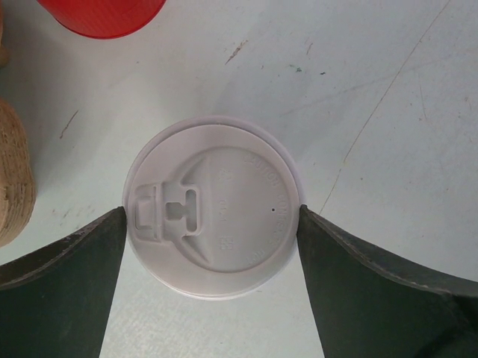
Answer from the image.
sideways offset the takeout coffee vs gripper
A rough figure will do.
Right: 2 millimetres.
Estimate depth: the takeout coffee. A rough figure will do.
140 millimetres.
